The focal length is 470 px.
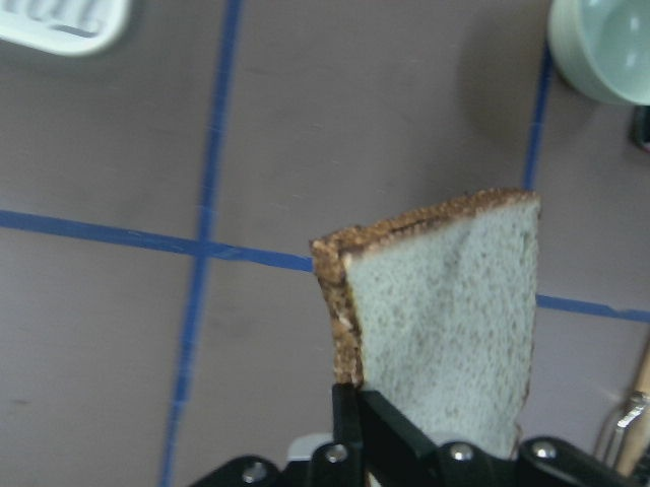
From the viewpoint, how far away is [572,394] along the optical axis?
40.1cm

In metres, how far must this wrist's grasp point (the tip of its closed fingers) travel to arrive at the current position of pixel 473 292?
0.060

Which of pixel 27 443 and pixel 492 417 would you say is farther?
pixel 27 443

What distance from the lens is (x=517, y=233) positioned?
0.605 feet

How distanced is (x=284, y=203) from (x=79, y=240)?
12.8cm

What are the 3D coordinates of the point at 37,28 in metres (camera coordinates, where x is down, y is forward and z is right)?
(-0.121, 0.265, -0.164)

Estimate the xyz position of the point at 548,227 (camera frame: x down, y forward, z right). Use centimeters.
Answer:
(-1.3, 37.7, 17.7)

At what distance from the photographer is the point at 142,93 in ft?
0.939

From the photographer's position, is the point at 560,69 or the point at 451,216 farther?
the point at 560,69

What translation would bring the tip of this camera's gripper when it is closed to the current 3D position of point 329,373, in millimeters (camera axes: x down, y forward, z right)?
(36, 178, -10)

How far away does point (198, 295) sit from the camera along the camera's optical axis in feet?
1.007

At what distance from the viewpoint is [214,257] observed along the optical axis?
1.009 ft

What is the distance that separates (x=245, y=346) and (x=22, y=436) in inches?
5.63

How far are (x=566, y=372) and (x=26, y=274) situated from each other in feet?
1.334

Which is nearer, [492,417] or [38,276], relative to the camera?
[492,417]

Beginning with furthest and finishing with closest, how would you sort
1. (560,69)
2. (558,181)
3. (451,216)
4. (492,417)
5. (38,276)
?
(558,181) → (560,69) → (38,276) → (492,417) → (451,216)

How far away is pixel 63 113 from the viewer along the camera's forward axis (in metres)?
0.276

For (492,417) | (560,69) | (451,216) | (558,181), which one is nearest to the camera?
(451,216)

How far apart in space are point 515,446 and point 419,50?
0.258m

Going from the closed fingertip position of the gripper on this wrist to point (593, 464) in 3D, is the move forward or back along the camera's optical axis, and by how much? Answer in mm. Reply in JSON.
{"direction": "back", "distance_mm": 58}

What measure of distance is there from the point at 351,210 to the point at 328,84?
86mm

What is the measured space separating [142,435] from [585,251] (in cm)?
36.3

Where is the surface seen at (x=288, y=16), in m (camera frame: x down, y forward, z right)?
(-0.147, 0.306, -0.025)

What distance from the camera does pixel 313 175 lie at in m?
0.320

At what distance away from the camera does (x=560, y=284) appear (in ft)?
1.266

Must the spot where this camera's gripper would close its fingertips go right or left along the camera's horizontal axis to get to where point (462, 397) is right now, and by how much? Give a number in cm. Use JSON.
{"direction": "right", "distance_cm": 4.1}

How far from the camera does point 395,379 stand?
0.159 meters
